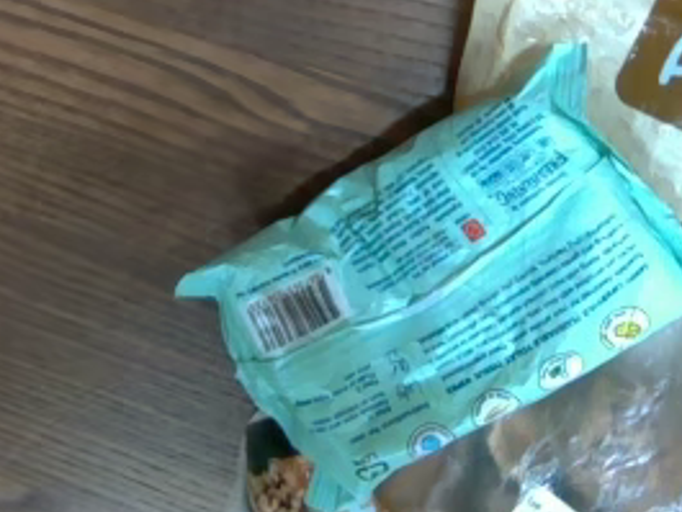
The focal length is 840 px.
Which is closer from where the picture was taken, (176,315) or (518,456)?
(518,456)

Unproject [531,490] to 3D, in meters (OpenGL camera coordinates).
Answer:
(0.050, -0.062, -0.233)

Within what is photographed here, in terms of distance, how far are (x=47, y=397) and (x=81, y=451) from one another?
0.071ft

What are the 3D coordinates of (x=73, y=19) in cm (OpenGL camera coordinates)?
(-8.4, 7.4, -25.1)

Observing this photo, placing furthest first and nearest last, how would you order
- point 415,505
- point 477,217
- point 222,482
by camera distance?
point 222,482 → point 415,505 → point 477,217

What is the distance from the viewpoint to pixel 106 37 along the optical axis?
25.2 cm

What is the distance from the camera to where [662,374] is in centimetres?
22.5

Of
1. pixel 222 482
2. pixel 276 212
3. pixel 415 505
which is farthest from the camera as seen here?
pixel 222 482

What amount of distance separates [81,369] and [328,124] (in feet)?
0.379

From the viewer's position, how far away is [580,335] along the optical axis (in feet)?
0.700

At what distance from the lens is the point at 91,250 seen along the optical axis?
26.7cm

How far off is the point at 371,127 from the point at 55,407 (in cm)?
14.1

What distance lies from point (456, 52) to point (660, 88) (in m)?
0.060

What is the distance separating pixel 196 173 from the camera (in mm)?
260

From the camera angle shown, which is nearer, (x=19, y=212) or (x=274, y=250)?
(x=274, y=250)

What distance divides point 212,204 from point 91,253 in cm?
4.4

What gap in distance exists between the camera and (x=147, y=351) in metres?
0.274

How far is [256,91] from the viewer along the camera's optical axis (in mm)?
253

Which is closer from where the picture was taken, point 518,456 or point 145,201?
point 518,456

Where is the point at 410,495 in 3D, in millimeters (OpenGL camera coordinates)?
(19, -66, -239)

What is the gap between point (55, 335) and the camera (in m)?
0.275

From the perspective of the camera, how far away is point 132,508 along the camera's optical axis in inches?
11.28

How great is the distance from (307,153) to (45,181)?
8.6 centimetres
